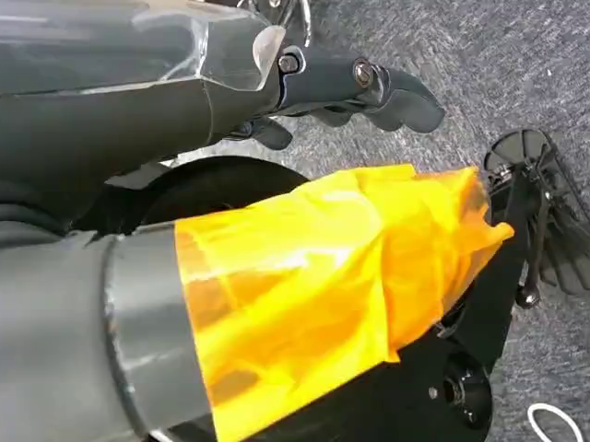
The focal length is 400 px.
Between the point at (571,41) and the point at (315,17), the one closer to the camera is the point at (571,41).
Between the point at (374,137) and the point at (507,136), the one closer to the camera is the point at (507,136).
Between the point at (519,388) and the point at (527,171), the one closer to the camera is the point at (527,171).
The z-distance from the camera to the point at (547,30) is 50.2cm.
